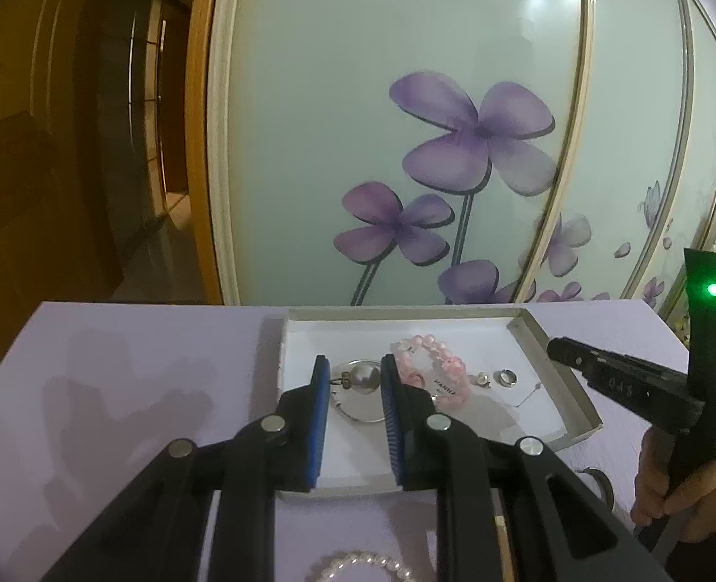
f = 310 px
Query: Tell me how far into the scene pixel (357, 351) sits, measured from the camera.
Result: 30.5 centimeters.
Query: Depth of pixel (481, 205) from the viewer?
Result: 67.8 centimeters.
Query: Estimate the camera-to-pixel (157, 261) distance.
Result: 178.3 centimeters.
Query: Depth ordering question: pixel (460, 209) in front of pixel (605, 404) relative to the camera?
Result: No.
